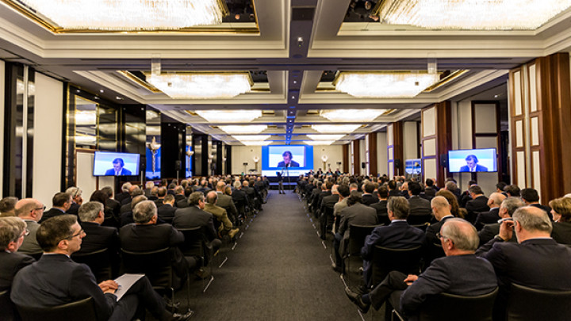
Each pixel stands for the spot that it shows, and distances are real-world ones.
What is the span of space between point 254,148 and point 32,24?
885 inches

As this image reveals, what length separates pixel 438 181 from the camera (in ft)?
31.9

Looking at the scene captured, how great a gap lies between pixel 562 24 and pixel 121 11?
259 inches

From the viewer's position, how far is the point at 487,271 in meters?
1.68

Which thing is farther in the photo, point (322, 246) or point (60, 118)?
point (60, 118)

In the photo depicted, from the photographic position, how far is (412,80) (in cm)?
637

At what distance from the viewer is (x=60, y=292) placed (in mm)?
1645

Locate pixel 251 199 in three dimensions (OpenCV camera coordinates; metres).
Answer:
(-0.99, 1.11, 8.66)

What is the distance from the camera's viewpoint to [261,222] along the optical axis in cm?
820

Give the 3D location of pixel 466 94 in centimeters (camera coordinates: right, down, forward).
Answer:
(515, -187, 859)

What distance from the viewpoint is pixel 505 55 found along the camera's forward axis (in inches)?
222

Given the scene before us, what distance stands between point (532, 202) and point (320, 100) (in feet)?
22.3

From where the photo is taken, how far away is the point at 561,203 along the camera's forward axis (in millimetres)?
2666

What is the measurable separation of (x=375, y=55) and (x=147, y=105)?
734 cm

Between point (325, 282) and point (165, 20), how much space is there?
12.6 feet

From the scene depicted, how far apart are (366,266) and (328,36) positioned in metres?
3.96

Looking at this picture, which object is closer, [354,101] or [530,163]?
[530,163]

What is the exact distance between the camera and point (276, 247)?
5.61 meters

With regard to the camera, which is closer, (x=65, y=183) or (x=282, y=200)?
(x=65, y=183)

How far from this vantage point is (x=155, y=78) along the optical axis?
573 centimetres

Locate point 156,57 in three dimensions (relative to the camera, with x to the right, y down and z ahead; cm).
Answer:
(-233, -187, 548)

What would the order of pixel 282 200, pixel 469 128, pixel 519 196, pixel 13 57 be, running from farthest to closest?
1. pixel 282 200
2. pixel 469 128
3. pixel 13 57
4. pixel 519 196

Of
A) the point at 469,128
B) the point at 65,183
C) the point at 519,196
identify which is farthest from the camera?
the point at 469,128
